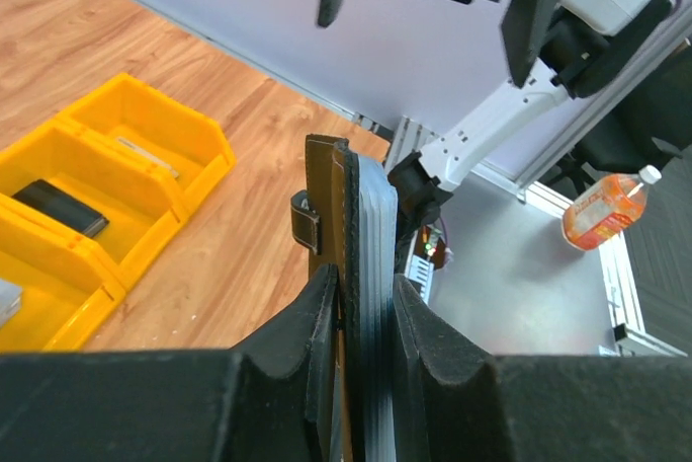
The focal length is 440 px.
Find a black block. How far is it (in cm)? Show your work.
Position in the image: (60, 207)
Opposite edges: (24, 186), (104, 228)
Size in pixels = √((104 − 24)² + (228 − 186)²) = 90 px
True size ≈ 9.6 cm
Depth = focal length × true size / size in pixels = 440 × 9.6 / 90 = 46.9 cm
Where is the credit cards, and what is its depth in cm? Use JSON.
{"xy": [375, 229], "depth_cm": 11.0}
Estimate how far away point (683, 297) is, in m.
2.632
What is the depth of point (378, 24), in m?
0.800
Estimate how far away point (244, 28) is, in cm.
86.6
